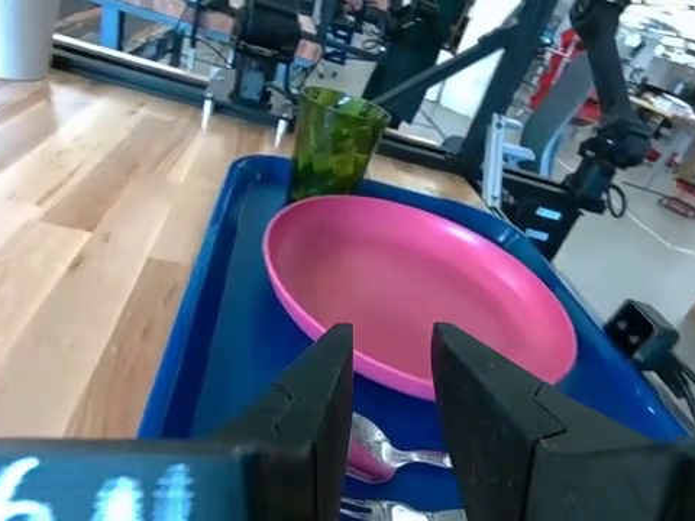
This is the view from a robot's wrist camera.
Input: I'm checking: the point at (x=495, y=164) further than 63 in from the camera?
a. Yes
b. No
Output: b. No
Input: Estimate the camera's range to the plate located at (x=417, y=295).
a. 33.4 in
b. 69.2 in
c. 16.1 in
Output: c. 16.1 in
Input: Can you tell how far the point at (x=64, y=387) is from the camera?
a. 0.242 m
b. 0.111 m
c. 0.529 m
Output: a. 0.242 m
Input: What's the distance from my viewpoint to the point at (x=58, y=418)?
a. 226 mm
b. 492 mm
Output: a. 226 mm
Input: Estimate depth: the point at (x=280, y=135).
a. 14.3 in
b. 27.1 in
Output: b. 27.1 in
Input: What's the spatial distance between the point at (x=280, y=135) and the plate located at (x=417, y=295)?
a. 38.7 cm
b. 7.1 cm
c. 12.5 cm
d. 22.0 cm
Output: a. 38.7 cm
